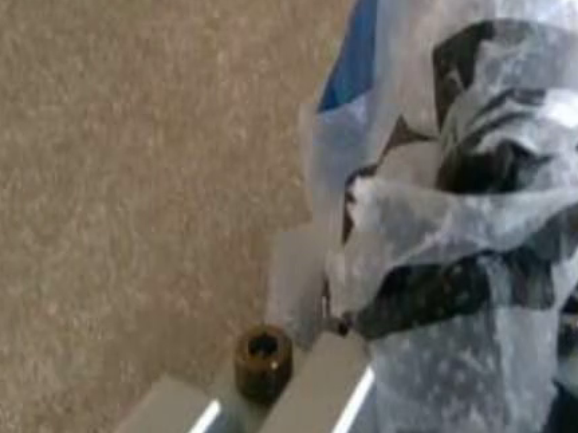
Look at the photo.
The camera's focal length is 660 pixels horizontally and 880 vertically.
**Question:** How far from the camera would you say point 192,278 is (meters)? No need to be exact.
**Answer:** Depth: 0.43 meters.

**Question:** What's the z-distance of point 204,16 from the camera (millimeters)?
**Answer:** Depth: 483 millimeters.

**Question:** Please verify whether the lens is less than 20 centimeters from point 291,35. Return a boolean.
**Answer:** false

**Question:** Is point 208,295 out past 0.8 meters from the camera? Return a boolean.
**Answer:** false

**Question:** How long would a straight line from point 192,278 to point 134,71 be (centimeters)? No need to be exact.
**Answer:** Just about 12 centimeters.

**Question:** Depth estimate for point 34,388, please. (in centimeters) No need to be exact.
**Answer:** I'd say 40 centimeters.

